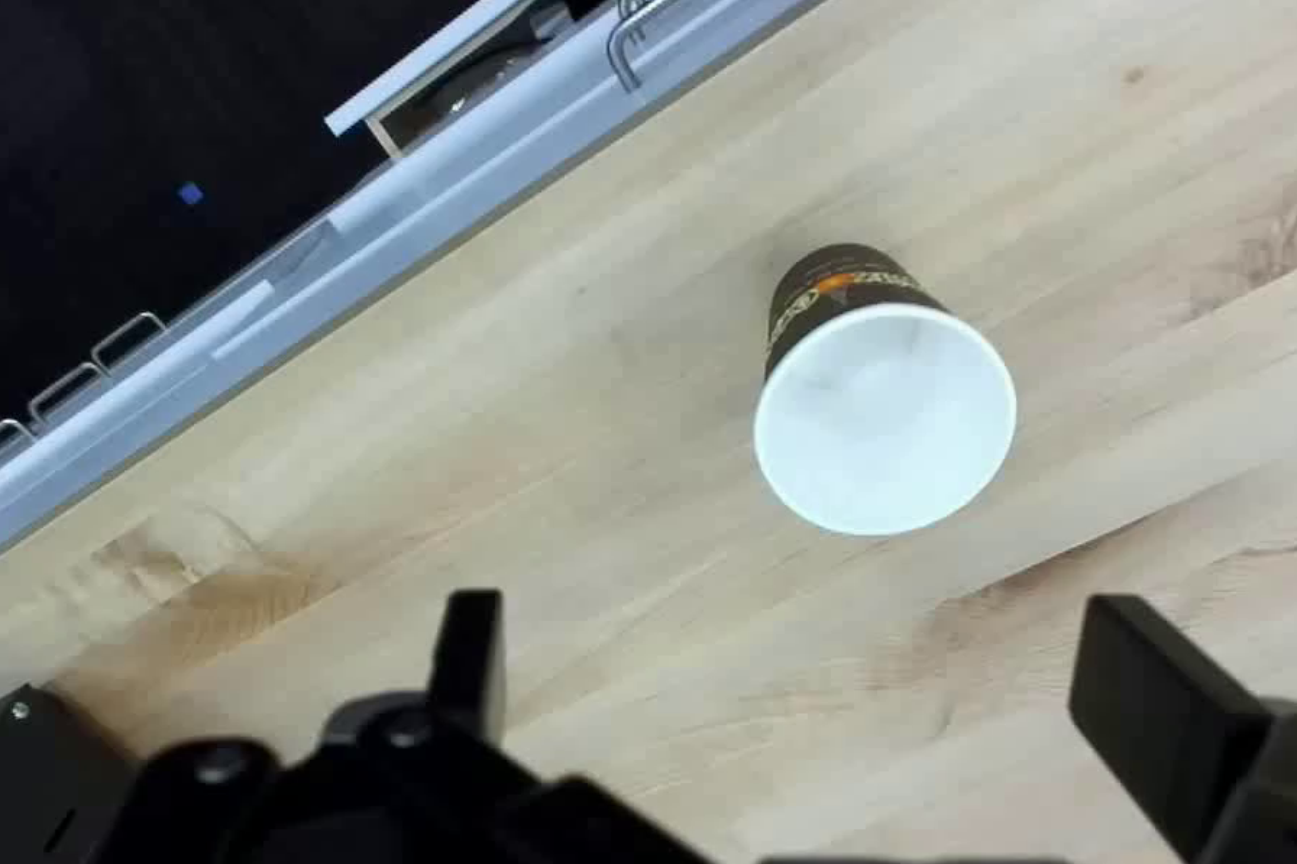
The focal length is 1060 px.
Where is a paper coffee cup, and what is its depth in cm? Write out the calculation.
Location: (886, 413)
Endpoints: (783, 501), (946, 309)
Apparent size = √((946 − 783)² + (501 − 309)²) = 252 px
True size ≈ 8.8 cm
Depth = focal length × true size ÷ apparent size = 1060 × 8.8 ÷ 252 = 37.0 cm
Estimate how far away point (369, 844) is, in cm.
11.3
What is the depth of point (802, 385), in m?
0.364
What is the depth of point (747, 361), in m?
0.470
